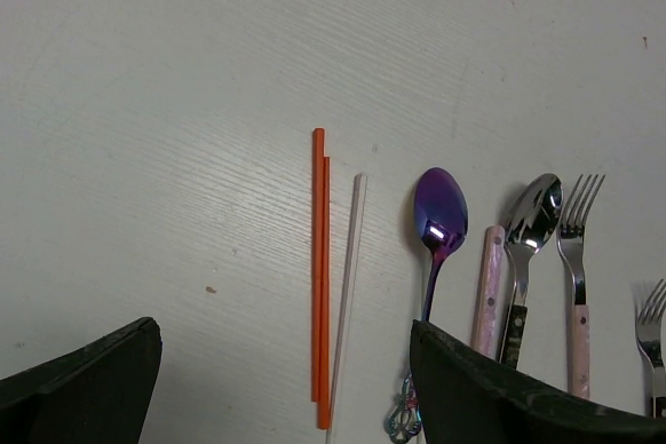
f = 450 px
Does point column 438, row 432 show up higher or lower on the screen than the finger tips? Lower.
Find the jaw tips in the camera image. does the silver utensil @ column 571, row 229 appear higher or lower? Higher.
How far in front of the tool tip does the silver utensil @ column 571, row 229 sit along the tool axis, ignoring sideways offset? 172 millimetres.
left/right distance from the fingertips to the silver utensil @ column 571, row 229 218 millimetres to the right.
